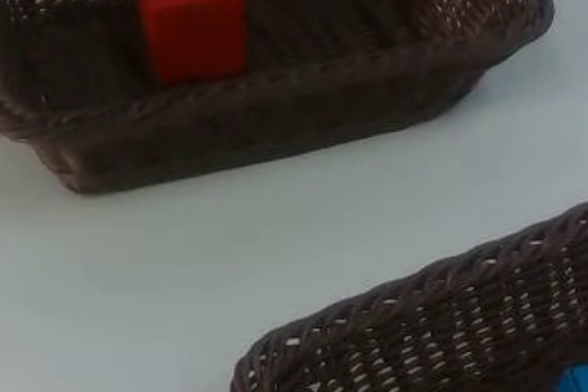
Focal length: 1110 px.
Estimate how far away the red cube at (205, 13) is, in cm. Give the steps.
Actual span ≈ 5.3 cm
Edge pixels: (144, 23), (244, 7)
Span in pixels = √((244 - 144)² + (23 - 7)²) = 101 px
Depth = focal length × actual span / span in pixels = 1110 × 5.3 / 101 = 58.2 cm
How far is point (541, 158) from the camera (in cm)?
58.2
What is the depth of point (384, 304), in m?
0.442
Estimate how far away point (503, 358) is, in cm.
47.5
